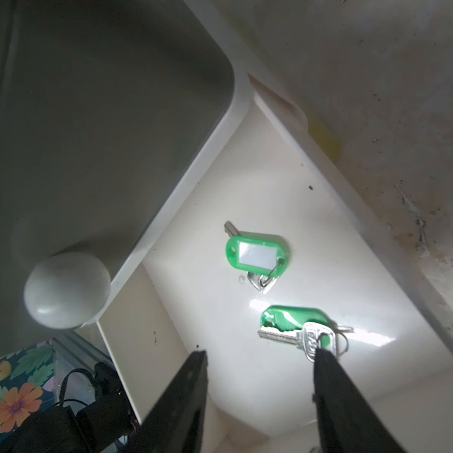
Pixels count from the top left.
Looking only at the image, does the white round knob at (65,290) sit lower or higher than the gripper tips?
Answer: In the image, the white round knob at (65,290) appears higher than the gripper tips.
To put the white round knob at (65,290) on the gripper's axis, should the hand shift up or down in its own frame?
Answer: Shift up.
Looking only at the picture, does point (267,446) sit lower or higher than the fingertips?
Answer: Point (267,446) is lower in the picture.
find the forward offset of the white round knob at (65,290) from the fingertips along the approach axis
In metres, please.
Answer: 0.010 metres more.
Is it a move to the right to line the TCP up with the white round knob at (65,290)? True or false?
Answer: false
